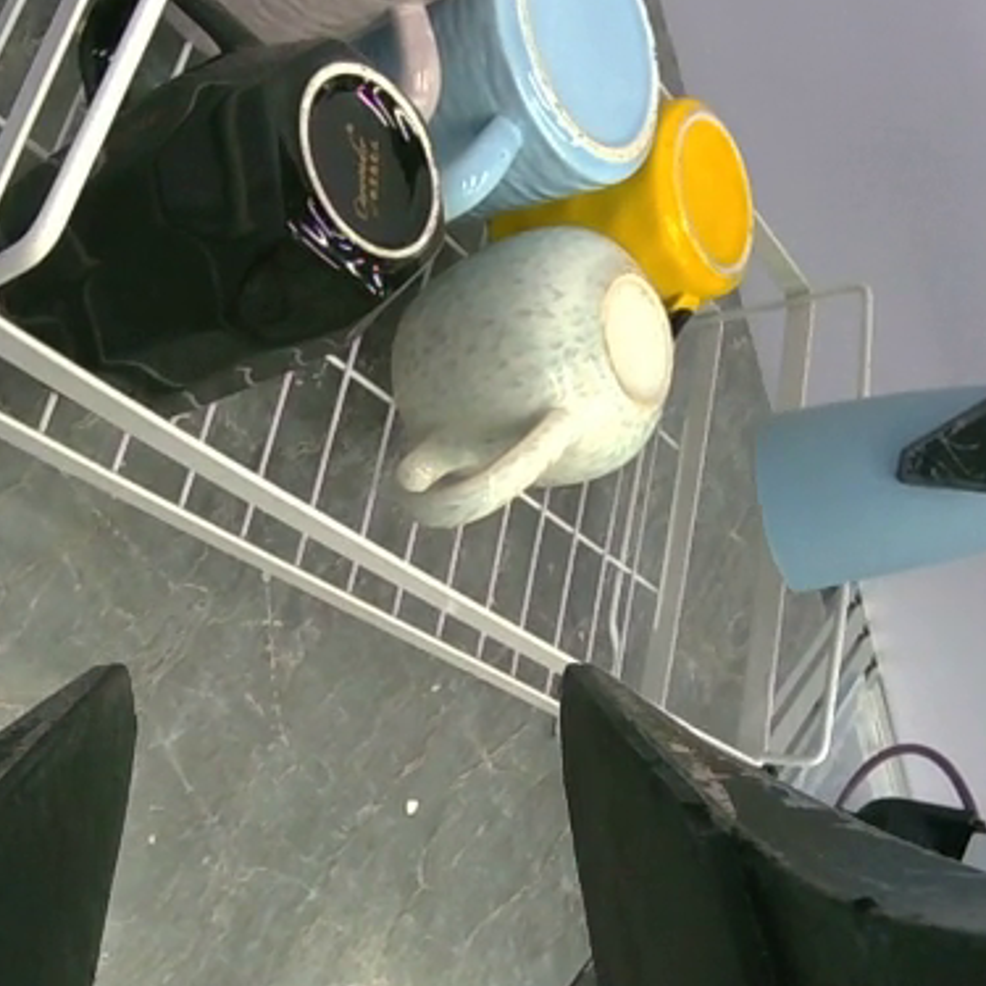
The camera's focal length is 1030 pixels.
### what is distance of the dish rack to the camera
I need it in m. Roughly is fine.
It's about 0.54 m away.

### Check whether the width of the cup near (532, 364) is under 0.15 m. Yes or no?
Yes.

